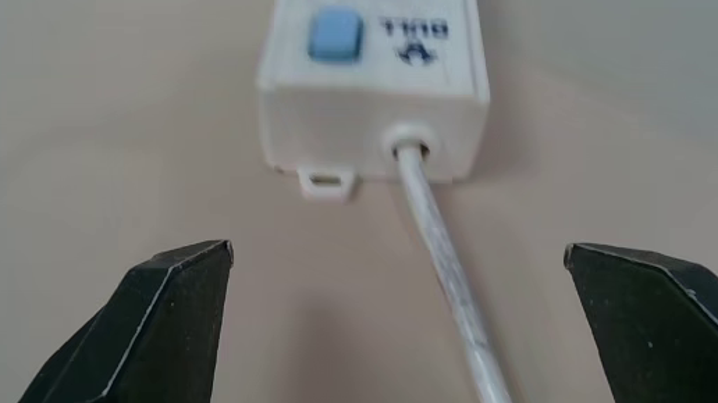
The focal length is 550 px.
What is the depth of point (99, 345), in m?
0.06
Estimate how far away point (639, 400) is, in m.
0.08
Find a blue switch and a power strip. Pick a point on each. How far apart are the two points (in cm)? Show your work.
Blue switch: pixel (337, 31), depth ~ 14.8 cm
Power strip: pixel (373, 67), depth ~ 14.5 cm
Gap in the image plane ~ 1.4 cm
Depth gap = 14.8 - 14.5 = 0.3 cm
Straight-line distance = sqrt(gap in the image plane**2 + depth gap**2) = sqrt(1.4**2 + 0.3**2) = 1.4 cm
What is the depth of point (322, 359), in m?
0.14
